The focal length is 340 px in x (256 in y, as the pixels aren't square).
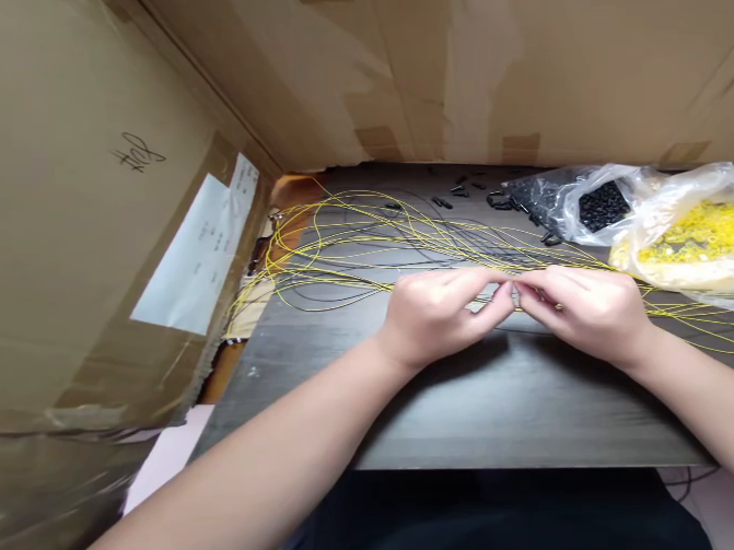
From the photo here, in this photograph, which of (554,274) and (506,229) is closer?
(554,274)

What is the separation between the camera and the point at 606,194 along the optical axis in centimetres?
39.6

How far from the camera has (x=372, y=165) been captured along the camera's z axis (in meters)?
0.576

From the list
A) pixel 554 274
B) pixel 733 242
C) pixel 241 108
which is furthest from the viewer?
pixel 241 108

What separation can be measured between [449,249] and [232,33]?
1.250 ft

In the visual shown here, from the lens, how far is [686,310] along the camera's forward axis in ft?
0.950

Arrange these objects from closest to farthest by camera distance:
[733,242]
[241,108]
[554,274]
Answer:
[554,274] < [733,242] < [241,108]

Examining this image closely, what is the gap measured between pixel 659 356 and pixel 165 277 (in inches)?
16.85

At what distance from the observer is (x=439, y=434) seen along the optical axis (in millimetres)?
317

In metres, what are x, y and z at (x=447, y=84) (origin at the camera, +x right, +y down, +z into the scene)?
(0.089, -0.305, 0.369)

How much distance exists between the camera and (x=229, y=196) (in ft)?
1.538

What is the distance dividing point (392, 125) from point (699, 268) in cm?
46.2

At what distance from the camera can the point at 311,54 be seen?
374 millimetres

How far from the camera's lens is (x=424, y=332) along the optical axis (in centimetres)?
27.6

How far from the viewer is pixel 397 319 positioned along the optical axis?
0.297 meters

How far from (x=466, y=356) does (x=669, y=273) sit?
249mm

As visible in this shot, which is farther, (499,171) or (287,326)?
(499,171)

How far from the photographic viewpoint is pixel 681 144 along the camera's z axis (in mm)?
354

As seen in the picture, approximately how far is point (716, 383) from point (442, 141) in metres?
0.480

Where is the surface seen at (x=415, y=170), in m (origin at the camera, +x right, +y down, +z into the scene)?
(0.073, -0.224, 0.539)

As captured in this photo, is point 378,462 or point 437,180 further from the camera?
point 437,180

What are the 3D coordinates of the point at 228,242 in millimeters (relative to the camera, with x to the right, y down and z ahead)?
(-152, -54, 467)

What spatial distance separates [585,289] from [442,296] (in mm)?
106
